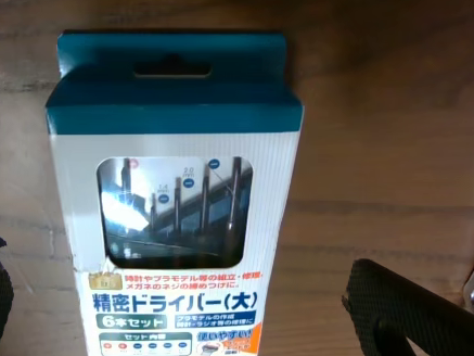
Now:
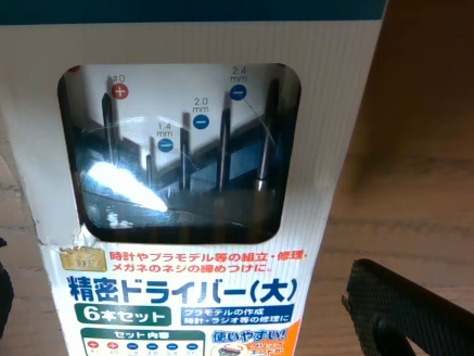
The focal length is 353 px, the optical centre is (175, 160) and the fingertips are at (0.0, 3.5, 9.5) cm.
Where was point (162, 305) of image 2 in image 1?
[161, 313]
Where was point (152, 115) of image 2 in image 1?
[154, 179]
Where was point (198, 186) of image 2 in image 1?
[186, 227]
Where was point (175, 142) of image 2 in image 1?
[170, 197]
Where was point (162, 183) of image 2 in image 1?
[161, 226]
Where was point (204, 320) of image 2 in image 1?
[191, 324]
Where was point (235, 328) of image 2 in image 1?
[214, 329]
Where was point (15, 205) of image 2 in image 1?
[48, 240]
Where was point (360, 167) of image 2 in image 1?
[300, 210]
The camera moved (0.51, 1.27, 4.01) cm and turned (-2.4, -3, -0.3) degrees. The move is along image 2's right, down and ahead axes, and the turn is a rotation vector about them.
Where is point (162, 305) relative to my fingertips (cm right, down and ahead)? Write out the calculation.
Match in image 1: (161, 313)
Lens distortion: small
With the camera's turn undone = (161, 313) rotated by (2.4, 3, 0.3) degrees = (179, 296)
Parallax in x = 179 - 162 = 17 px
Pixels from centre = 179 - 175 = 4 px
Depth = (focal length · move right - pixels from centre · move ahead) / parallax = (353 · 0.51 - 4 · 4.01) / 17 = (180.03 - 16.04) / 17 = 163.99 / 17 = 9.6 cm
Right of the camera = (x - centre x) · depth / focal length = (162 - 175) · 9.6 / 353 = -0.4 cm
Down from the camera = (y - centre y) · depth / focal length = (305 - 160) · 9.6 / 353 = 3.9 cm
Offset = (right, down, depth) - fingertips = (-0.4, 3.9, 9.6) - (0.0, 3.5, 9.5) = (-0.4, 0.4, 0.1) cm
If I closed now, would that point be between the fingertips? yes
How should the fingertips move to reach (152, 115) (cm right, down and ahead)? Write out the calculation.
Match in image 1: (154, 179)
Lens distortion: small
With the camera's turn undone = (154, 179) rotated by (2.4, 3, 0.3) degrees = (172, 164)
Parallax in y = 164 - 115 = 49 px
Pixels from centre = 164 - 160 = 4 px
Depth = (focal length · move down - pixels from centre · move ahead) / parallax = (353 · 1.27 - 4 · 4.01) / 49 = (448.31 - 16.04) / 49 = 432.27 / 49 = 8.8 cm
Right of the camera = (x - centre x) · depth / focal length = (152 - 175) · 8.8 / 353 = -0.6 cm
Down from the camera = (y - centre y) · depth / focal length = (115 - 160) · 8.8 / 353 = -1.1 cm
Offset = (right, down, depth) - fingertips = (-0.6, -1.1, 8.8) - (0.0, 3.5, 9.5) = (-0.6, -4.6, -0.7) cm
If I closed now, would that point be between the fingertips? no
